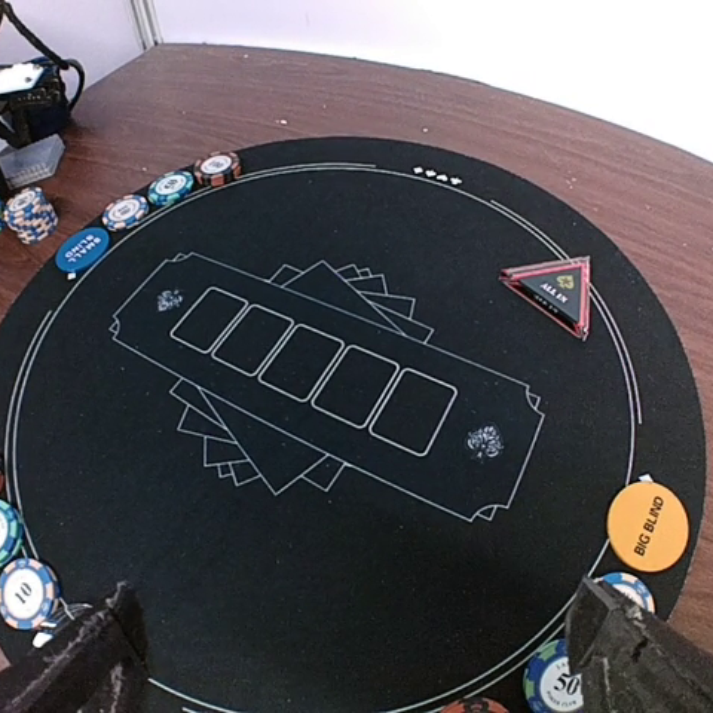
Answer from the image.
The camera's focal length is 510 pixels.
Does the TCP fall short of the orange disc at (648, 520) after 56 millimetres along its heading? Yes
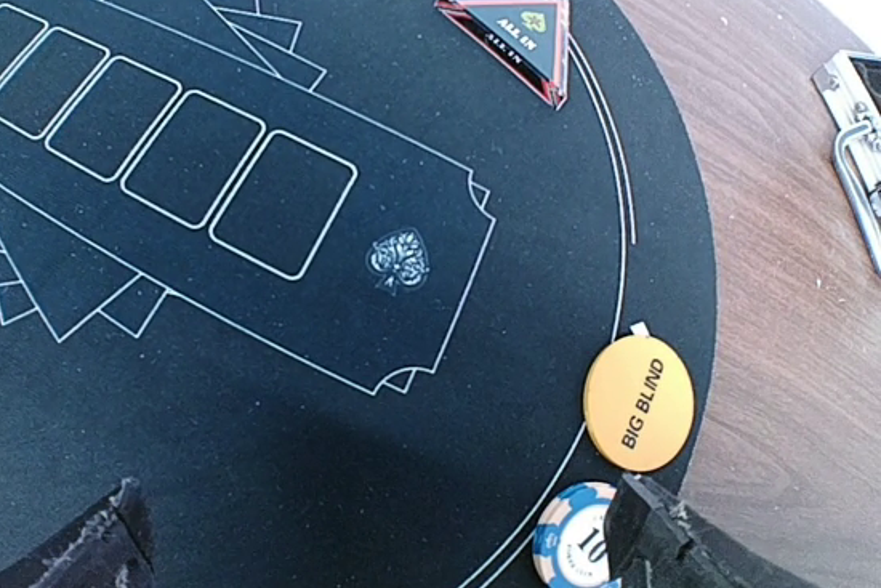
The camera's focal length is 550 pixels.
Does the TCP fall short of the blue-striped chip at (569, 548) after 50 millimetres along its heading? No
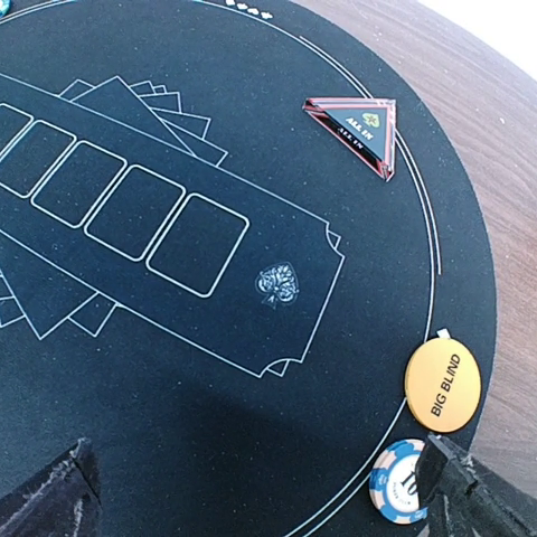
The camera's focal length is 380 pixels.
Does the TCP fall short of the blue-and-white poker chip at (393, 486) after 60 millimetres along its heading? No
